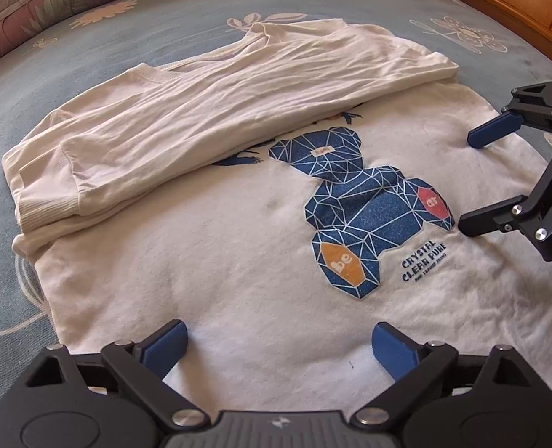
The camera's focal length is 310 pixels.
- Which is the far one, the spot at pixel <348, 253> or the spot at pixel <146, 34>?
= spot at pixel <146, 34>
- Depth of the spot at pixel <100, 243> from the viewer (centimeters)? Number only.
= 16.8
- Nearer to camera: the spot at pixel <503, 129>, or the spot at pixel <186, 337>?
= spot at pixel <186, 337>
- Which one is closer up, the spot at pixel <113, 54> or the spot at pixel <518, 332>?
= spot at pixel <518, 332>
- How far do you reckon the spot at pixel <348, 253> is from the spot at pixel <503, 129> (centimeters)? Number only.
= 18.6
